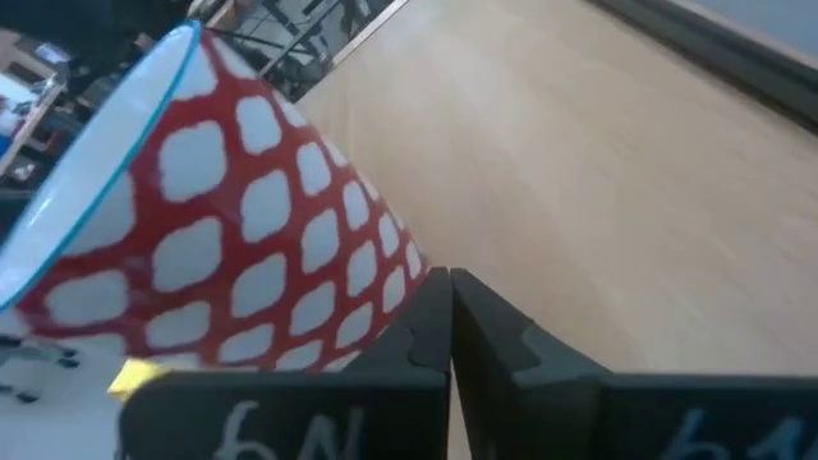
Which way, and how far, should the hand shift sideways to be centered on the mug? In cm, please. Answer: left: 4.8
